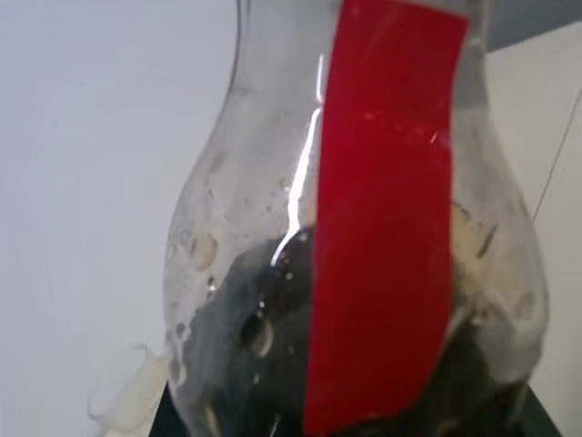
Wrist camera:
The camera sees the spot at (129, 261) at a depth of 45 centimetres.
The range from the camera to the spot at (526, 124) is 43 centimetres.
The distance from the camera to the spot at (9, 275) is 39 centimetres.
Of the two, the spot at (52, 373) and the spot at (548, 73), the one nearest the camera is the spot at (52, 373).
